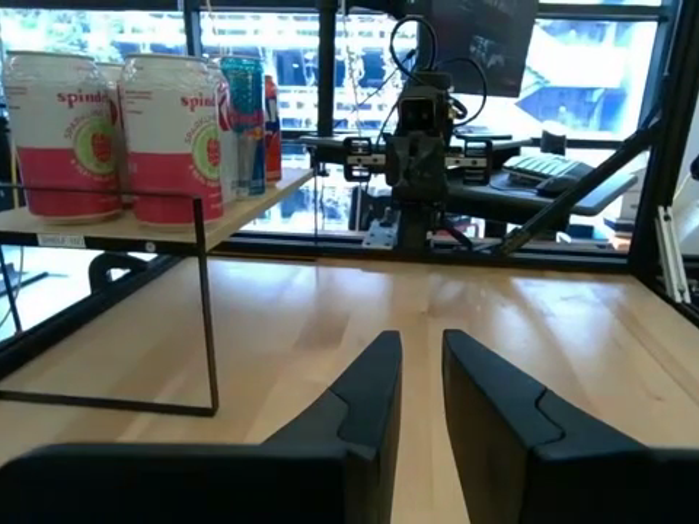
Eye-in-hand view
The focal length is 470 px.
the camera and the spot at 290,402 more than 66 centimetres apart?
No.
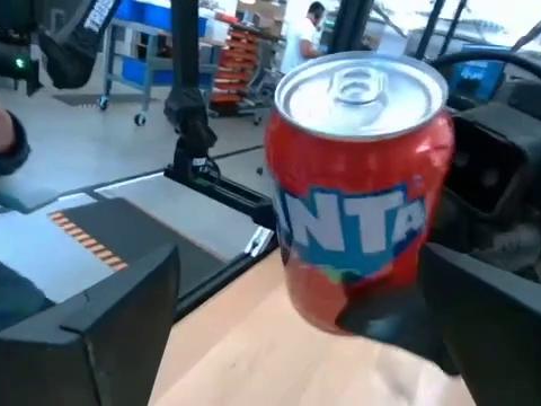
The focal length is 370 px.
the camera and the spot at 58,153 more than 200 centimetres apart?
Yes.
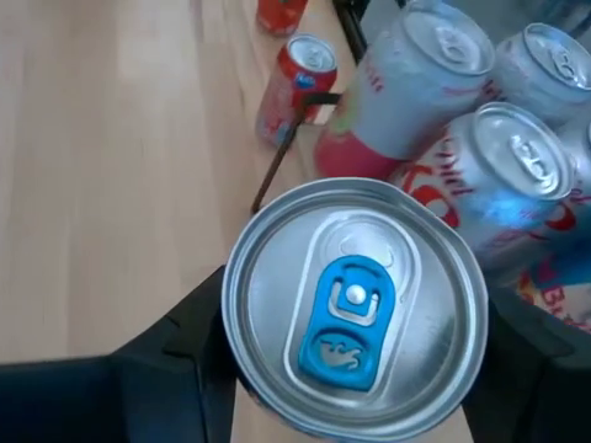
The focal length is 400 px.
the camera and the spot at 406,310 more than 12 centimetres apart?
No.
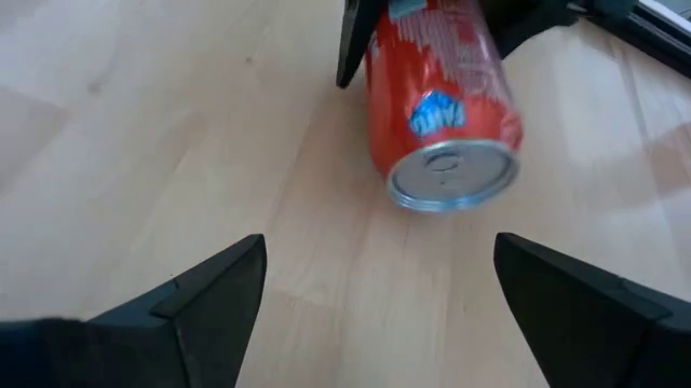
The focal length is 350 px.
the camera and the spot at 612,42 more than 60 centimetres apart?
No.
